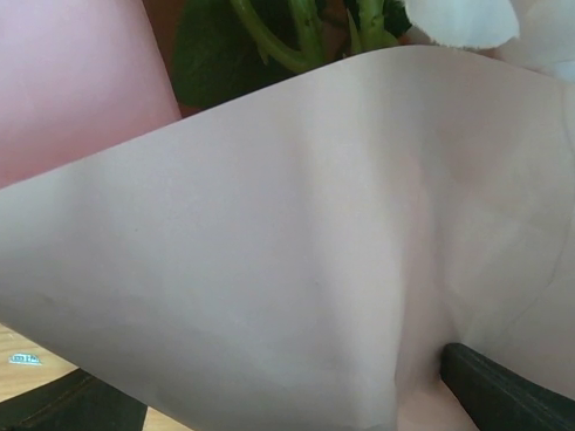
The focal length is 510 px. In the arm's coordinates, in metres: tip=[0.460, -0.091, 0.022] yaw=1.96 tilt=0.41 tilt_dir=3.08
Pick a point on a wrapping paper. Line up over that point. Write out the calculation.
Wrapping paper: at (251, 255)
Where the gripper would land: (293, 346)
Offset right in the picture ≈ -0.013 m
Offset up in the picture ≈ 0.044 m
Picture right, in the arm's axes = (cos(yaw), sin(yaw)) = (cos(1.96), sin(1.96)) = (-0.379, 0.925)
Picture up, in the arm's axes = (-sin(yaw), cos(yaw)) = (-0.925, -0.379)
Move = offset right × picture right + offset up × picture up = -0.013 × (-0.379, 0.925) + 0.044 × (-0.925, -0.379) = (-0.036, -0.029) m
New position = tip + move = (0.460, -0.091) + (-0.036, -0.029) = (0.424, -0.120) m
Length of the move = √((-0.036)² + (-0.029)²) = 0.046 m
Lined up already (within 0.02 m)? 0.046 ≥ 0.02, so no
